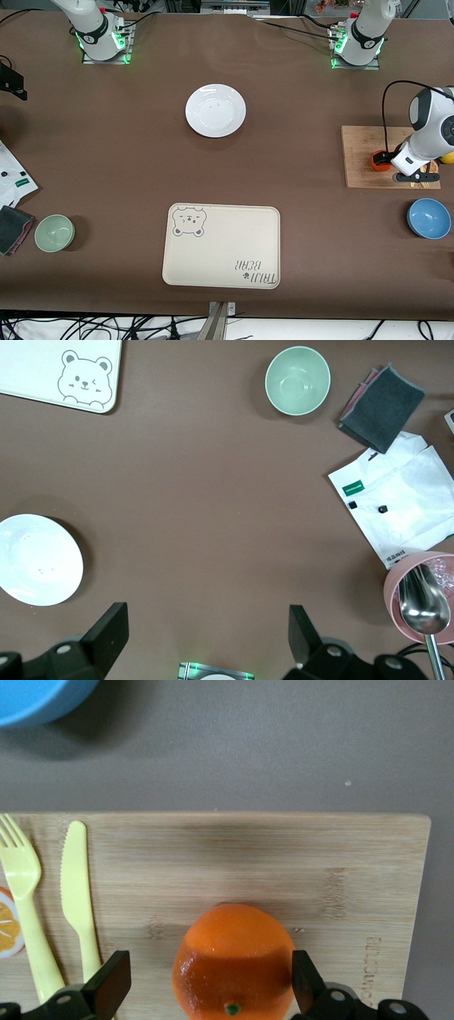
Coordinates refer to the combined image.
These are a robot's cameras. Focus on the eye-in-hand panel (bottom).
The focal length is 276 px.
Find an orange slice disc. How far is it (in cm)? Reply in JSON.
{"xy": [9, 921], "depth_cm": 19.7}
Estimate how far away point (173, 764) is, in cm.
18.2
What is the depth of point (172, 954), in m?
0.20
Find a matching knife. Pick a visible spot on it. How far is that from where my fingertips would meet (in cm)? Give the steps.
Where the fingertips would meet: at (212, 957), depth ≈ 16.4 cm
Matching knife: at (78, 896), depth ≈ 19.1 cm
Forward = object depth - fingertip depth = 19.1 - 16.4 = 2.7 cm
Right of the fingertips ≈ -9.5 cm
Down from the fingertips ≈ -3.2 cm
Total distance = √(forward² + right² + down²) = √(2.7² + (-9.5)² + (-3.2)²) = 10.4 cm
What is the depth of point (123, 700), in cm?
17.5
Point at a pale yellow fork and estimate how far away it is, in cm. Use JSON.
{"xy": [28, 906], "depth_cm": 19.0}
